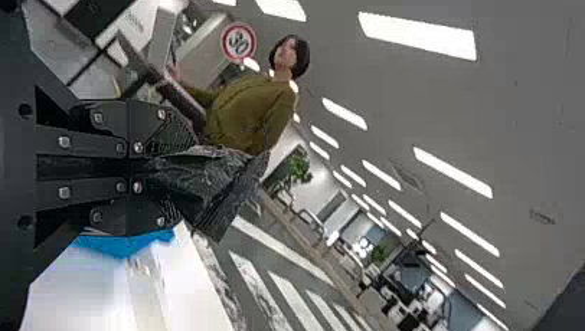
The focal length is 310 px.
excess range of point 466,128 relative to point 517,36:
4 feet
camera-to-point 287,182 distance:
25 feet
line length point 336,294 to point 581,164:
15 feet
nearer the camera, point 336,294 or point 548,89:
point 548,89
